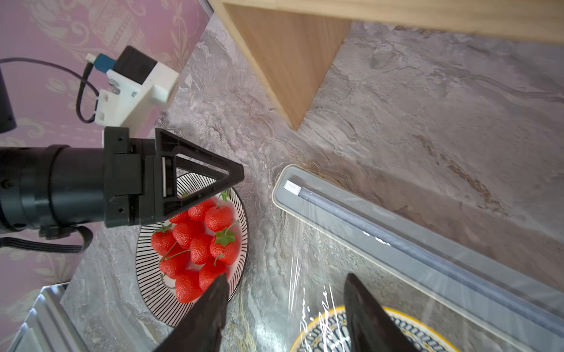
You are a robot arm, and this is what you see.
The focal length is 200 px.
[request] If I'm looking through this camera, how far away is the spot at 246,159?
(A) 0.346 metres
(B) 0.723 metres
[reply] (A) 0.346 metres
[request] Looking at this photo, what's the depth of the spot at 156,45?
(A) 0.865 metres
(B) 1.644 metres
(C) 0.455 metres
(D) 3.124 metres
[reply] (C) 0.455 metres
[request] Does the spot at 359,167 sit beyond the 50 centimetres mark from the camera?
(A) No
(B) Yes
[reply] (A) No
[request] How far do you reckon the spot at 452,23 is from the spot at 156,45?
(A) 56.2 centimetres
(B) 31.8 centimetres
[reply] (A) 56.2 centimetres
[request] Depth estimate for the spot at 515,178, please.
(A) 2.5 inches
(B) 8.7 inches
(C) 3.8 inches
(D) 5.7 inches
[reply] (B) 8.7 inches
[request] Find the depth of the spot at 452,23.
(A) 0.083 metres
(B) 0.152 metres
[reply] (A) 0.083 metres
